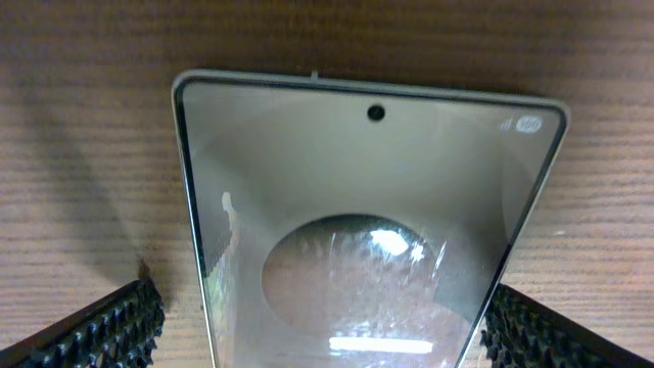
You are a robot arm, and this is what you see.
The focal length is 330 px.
In this image, pixel column 483, row 337 is behind pixel column 85, row 85 by roughly 0.042 meters.
Measured in 3D, the distance from pixel column 429, row 154 to pixel column 85, row 85 is 0.072 meters.
Out of pixel column 354, row 193 and pixel column 413, row 318, the one further from the camera is pixel column 413, row 318.
From the lens, pixel column 429, row 154 is about 0.069 meters away.
The distance from pixel column 483, row 337 to pixel column 413, row 318 is 0.034 meters.
